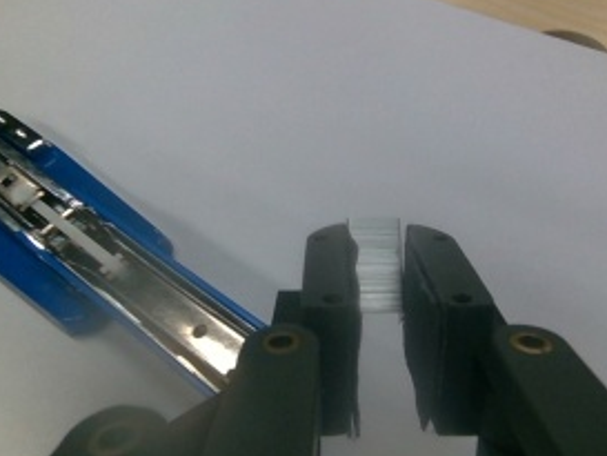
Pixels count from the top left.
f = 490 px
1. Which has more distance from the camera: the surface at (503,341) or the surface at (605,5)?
the surface at (605,5)
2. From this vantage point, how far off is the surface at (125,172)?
approx. 229 mm
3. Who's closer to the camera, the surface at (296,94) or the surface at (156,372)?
the surface at (156,372)
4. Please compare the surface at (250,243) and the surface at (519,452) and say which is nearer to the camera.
the surface at (519,452)
